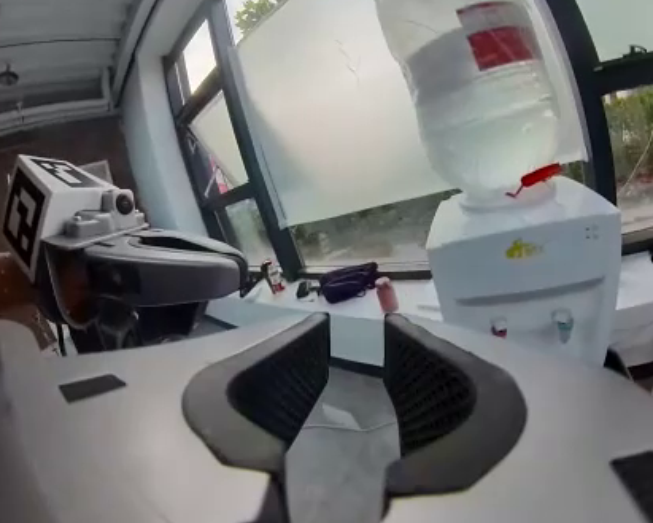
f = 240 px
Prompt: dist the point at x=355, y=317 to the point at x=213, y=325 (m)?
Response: 1.66 m

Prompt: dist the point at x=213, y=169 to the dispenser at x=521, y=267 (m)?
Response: 2.16 m

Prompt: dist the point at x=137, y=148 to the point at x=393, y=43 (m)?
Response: 2.72 m

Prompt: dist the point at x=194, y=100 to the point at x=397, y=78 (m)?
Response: 1.69 m

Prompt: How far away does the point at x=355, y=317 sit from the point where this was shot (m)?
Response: 1.05 m

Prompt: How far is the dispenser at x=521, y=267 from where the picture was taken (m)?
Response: 0.30 m

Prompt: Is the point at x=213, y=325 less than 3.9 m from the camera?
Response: yes

